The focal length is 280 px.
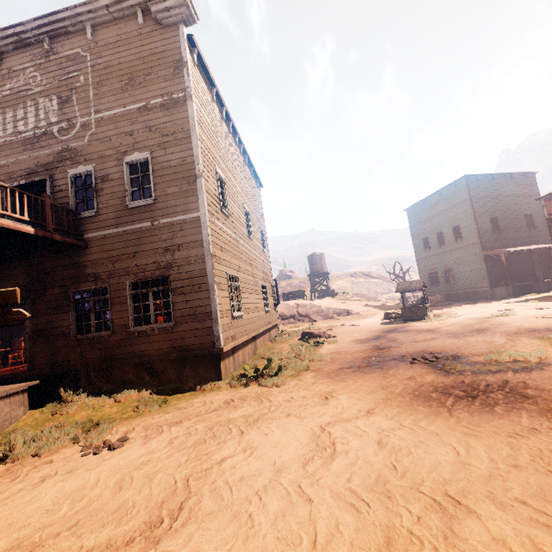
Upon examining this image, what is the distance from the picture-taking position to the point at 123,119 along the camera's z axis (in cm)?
902

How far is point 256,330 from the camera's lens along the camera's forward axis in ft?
39.9

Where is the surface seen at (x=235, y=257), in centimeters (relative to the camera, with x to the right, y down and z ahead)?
(-160, -74, 1101)

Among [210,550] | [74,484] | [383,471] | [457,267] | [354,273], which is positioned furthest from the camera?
[354,273]

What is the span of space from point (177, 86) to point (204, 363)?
873cm

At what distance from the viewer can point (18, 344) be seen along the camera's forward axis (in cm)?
1477

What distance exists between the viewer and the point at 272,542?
90.6 inches

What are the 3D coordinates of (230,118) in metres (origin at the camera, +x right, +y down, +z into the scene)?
(-2.15, -7.48, 13.12)

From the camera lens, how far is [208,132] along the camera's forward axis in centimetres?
989

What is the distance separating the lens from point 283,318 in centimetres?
2511

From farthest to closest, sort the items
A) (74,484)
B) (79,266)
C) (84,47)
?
(84,47), (79,266), (74,484)

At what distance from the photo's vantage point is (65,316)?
342 inches

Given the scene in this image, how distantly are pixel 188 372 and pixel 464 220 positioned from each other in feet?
89.7

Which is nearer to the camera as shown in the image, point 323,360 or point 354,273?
point 323,360

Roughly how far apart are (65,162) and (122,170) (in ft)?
7.20

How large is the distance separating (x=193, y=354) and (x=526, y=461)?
277 inches

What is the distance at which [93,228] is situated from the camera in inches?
347

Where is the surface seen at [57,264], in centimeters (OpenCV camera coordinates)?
(-704, -38, 889)

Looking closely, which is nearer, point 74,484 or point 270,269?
point 74,484

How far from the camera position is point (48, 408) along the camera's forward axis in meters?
6.55

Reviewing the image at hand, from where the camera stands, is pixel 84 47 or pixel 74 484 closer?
pixel 74 484

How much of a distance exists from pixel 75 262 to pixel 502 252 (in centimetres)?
2810

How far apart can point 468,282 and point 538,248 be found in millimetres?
5471
